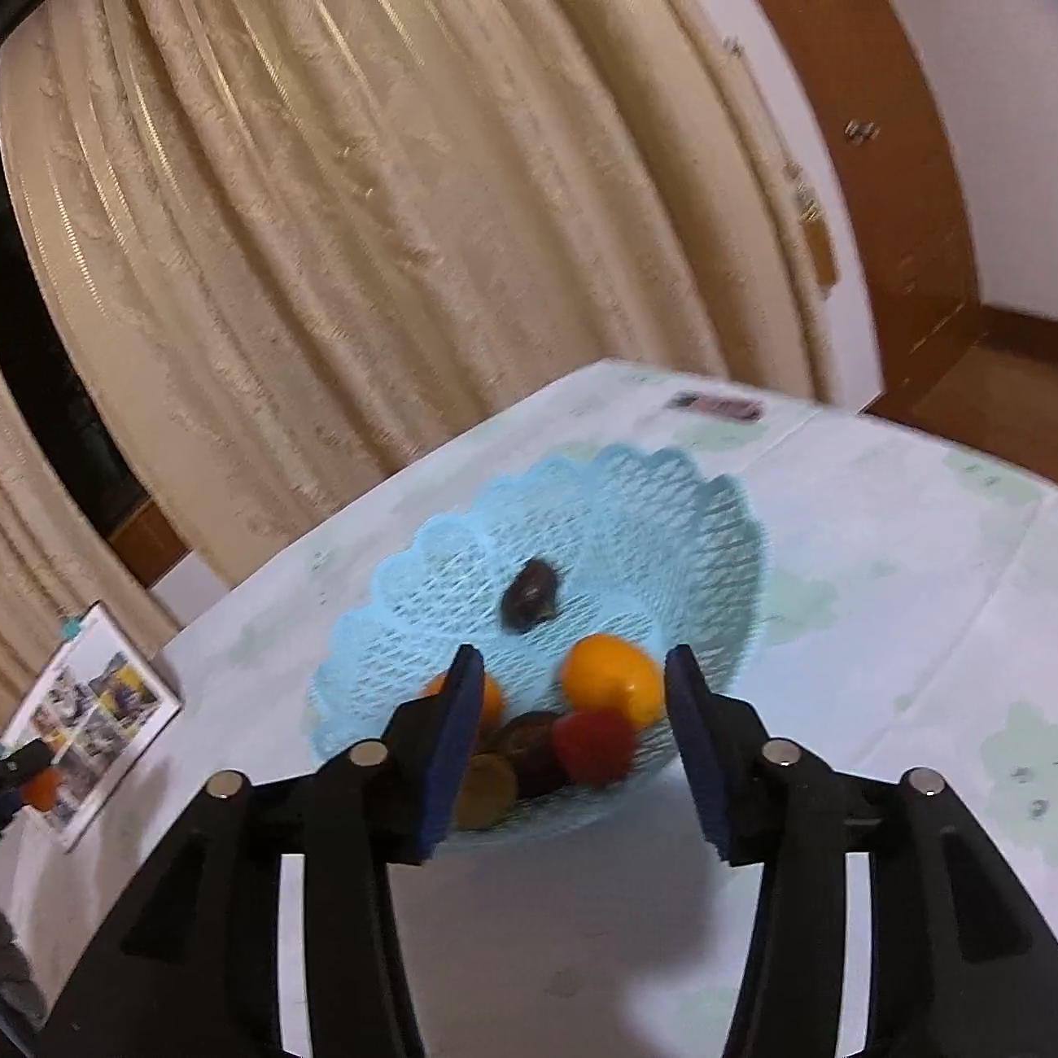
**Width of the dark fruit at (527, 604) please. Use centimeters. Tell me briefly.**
2.8 cm wide.

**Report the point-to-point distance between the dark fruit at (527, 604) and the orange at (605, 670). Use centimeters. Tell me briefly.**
7.9 cm

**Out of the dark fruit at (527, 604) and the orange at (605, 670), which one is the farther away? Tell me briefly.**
Probably the dark fruit.

